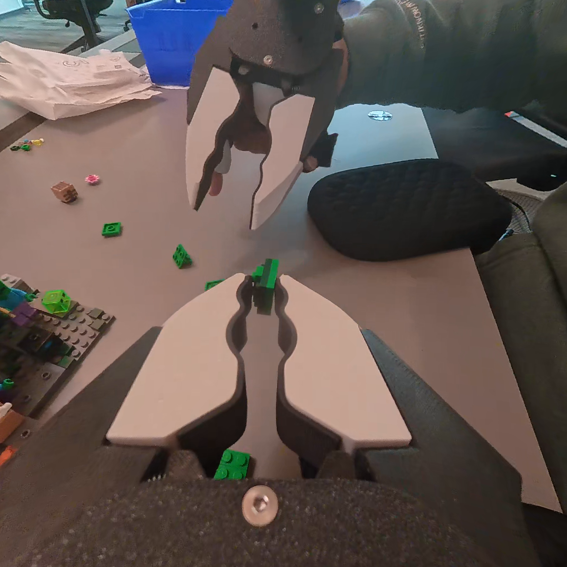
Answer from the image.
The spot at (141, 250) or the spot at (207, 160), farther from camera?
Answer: spot at (141, 250)
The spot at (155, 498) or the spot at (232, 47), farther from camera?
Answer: spot at (232, 47)
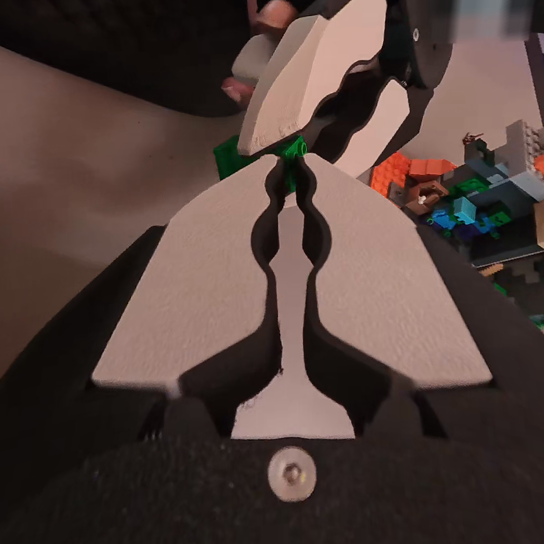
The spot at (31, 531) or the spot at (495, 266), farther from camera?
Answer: spot at (495, 266)
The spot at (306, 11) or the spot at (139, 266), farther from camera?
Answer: spot at (306, 11)
